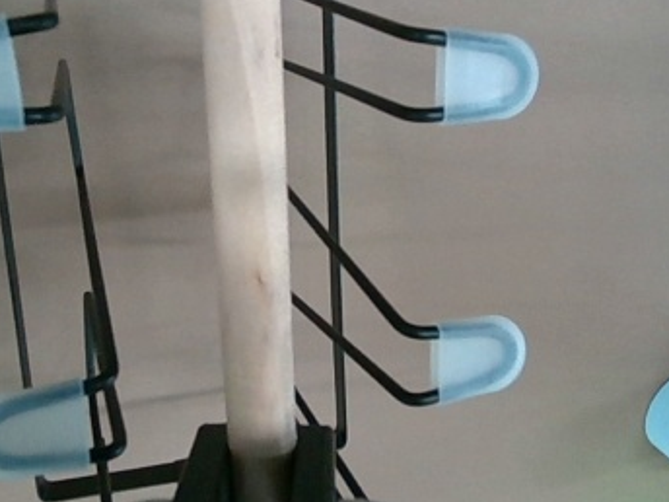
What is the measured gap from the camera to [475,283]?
17.07 inches

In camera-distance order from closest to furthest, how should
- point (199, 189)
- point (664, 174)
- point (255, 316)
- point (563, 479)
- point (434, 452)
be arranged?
point (255, 316) < point (199, 189) < point (664, 174) < point (434, 452) < point (563, 479)

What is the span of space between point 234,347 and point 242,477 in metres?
0.028

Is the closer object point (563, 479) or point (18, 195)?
point (18, 195)

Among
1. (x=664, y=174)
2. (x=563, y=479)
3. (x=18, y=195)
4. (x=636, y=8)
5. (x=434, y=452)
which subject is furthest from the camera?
(x=563, y=479)

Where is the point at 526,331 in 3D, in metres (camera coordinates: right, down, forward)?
(0.115, 0.048, 0.462)

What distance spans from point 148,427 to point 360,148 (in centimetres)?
18.8

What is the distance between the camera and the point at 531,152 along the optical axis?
0.405 m

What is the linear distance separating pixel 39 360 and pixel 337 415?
0.544 feet

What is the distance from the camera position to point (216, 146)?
5.06 inches

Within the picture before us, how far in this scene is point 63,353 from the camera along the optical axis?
1.241ft

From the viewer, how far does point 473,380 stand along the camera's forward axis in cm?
18.2

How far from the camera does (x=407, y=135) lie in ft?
1.242

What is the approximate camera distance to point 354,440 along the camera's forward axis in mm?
460

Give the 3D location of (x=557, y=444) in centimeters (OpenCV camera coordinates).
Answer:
(14.7, 12.7, 51.5)

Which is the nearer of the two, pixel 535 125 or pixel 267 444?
pixel 267 444

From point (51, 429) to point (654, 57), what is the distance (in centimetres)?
36.2

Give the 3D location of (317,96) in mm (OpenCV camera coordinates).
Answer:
(-8, -74, 355)

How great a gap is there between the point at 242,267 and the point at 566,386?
403 mm

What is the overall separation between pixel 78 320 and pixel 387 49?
0.659 feet

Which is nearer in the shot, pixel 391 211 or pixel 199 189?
pixel 199 189

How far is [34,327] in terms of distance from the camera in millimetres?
367

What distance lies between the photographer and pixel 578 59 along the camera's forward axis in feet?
1.271
